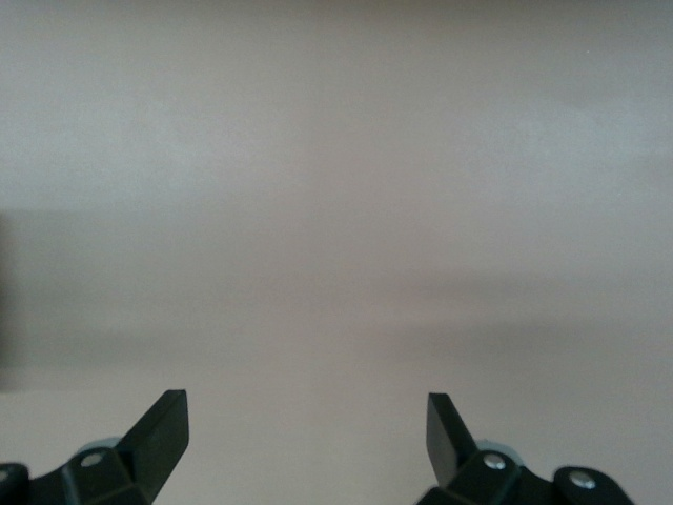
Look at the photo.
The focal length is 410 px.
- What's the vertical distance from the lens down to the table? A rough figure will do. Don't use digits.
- Fifty-four centimetres.
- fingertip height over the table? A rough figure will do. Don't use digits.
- Thirty-nine centimetres.
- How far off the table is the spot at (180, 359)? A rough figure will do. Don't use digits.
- Zero centimetres.
